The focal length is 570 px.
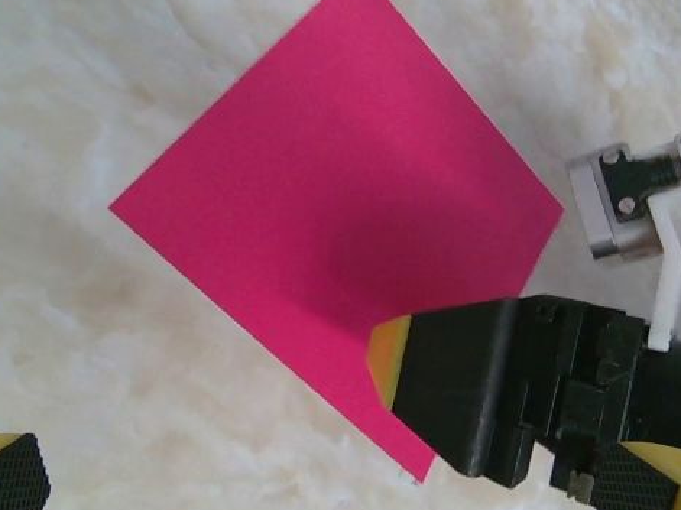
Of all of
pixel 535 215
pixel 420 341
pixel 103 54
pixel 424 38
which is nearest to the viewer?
pixel 420 341

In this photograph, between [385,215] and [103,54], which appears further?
[385,215]

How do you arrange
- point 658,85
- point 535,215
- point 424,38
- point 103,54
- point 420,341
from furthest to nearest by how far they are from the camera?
point 658,85, point 535,215, point 424,38, point 103,54, point 420,341

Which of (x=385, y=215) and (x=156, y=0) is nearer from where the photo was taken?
(x=156, y=0)

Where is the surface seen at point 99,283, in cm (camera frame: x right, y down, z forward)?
(-9.2, 1.1, 21.3)

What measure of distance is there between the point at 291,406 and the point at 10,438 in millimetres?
167

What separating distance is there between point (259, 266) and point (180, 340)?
0.154 ft

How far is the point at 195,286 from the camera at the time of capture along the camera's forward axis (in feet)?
0.760

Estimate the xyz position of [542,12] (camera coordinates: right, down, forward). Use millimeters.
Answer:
(133, -160, 378)

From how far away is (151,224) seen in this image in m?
0.227

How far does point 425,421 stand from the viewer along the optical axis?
0.195 metres

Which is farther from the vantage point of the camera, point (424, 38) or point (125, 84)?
point (424, 38)

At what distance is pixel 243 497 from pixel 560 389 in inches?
5.16

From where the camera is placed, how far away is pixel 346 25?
294mm

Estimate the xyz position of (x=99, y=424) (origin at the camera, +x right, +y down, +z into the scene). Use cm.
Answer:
(-8.9, 6.2, 20.5)

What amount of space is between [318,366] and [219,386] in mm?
47

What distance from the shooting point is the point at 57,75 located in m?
0.217

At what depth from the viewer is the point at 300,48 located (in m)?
0.277

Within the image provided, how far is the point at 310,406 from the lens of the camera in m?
0.249

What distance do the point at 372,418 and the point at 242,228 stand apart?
0.348 ft

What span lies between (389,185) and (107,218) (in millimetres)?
138

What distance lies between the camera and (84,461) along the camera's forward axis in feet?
0.658

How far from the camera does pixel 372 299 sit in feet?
0.903
